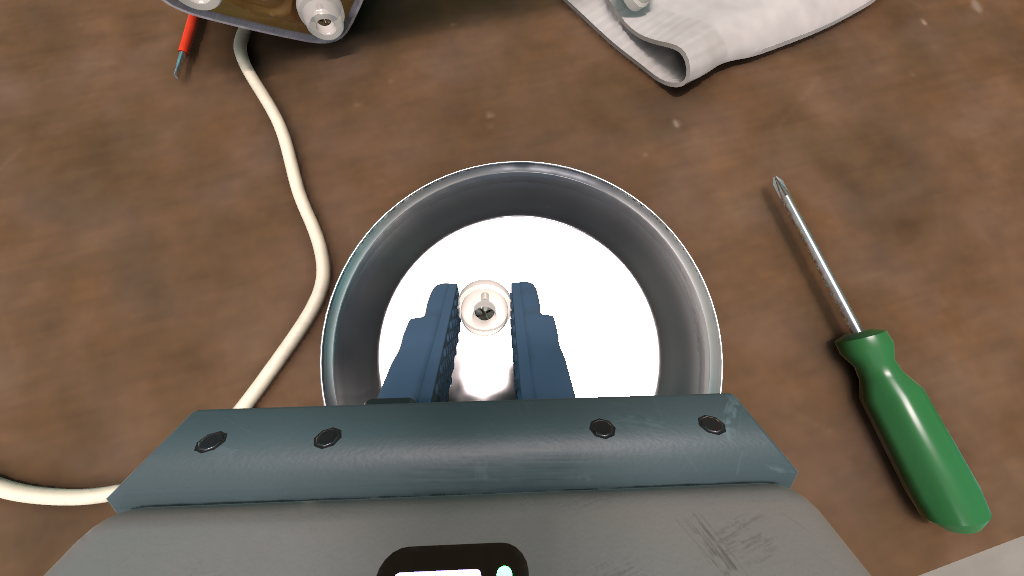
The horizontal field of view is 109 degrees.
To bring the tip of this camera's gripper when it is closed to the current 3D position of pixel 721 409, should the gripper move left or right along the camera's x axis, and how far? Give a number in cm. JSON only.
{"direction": "right", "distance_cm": 5.3}

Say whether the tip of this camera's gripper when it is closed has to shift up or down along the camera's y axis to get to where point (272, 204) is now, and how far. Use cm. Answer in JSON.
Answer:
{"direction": "up", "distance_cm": 5.0}

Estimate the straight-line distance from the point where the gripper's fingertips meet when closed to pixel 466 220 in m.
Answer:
0.043

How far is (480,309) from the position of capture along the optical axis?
0.151m

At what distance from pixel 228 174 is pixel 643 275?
0.221 metres

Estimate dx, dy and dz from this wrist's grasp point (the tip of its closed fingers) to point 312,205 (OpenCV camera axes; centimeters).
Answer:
(-9.3, -5.0, 3.2)

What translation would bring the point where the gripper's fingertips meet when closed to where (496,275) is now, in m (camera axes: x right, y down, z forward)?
(0.004, -0.012, 0.012)

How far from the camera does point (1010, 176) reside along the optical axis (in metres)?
0.209

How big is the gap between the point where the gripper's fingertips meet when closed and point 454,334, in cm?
2.9

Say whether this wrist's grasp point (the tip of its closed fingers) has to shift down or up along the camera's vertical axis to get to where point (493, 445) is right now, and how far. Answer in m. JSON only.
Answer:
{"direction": "down", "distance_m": 0.021}

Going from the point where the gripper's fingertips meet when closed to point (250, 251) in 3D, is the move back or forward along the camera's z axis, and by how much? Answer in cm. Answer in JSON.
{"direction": "forward", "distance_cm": 2.5}

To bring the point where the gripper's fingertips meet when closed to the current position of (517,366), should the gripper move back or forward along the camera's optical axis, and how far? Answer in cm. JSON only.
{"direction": "back", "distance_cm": 5.0}

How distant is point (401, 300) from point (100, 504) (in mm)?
153

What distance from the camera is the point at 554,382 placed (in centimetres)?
9.9

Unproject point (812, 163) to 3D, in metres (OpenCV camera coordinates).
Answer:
(0.169, -0.070, 0.208)

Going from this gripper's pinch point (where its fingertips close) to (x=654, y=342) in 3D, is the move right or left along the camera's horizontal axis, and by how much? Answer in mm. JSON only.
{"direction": "right", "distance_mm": 77}

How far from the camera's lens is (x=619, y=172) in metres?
0.204

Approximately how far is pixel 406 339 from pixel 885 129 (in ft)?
0.948

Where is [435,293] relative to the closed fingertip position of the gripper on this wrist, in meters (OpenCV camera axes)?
(-0.019, -0.004, -0.015)

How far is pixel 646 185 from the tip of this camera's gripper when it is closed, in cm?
11.3
